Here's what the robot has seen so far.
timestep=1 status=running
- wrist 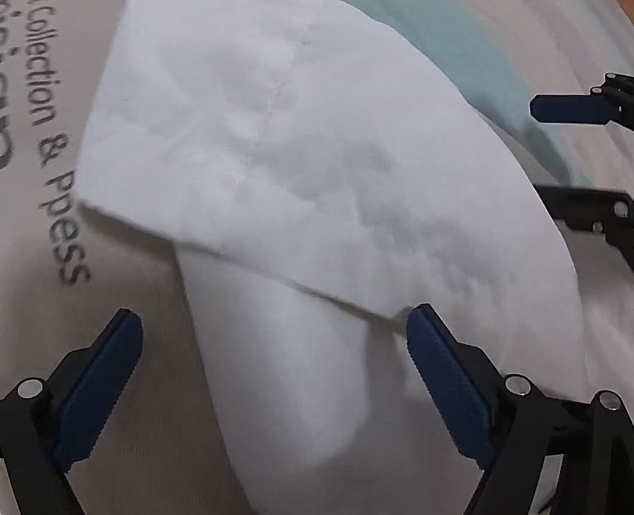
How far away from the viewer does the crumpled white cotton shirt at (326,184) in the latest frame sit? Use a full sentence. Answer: The distance from the camera to the crumpled white cotton shirt at (326,184) in the latest frame is 99 millimeters.
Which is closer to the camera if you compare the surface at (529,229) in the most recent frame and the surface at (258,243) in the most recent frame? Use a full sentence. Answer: Depth-wise, of the surface at (529,229) in the most recent frame and the surface at (258,243) in the most recent frame, the nearer is the surface at (258,243) in the most recent frame.
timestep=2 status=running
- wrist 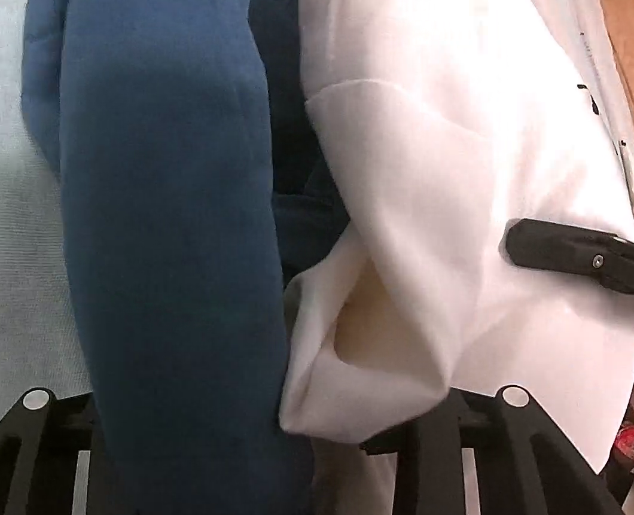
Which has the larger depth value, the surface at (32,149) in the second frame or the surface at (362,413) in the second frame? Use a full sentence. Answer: Checking the surface at (32,149) in the second frame against the surface at (362,413) in the second frame, the farther from the camera turns out to be the surface at (32,149) in the second frame.
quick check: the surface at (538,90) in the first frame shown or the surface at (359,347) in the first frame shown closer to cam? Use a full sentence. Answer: Out of the surface at (538,90) in the first frame shown and the surface at (359,347) in the first frame shown, closest to the camera is the surface at (359,347) in the first frame shown.
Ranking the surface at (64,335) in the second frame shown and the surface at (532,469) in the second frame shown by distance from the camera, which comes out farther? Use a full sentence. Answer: For the surface at (64,335) in the second frame shown versus the surface at (532,469) in the second frame shown, the deeper object is the surface at (64,335) in the second frame shown.
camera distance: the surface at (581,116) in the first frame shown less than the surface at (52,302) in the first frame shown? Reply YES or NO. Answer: NO.
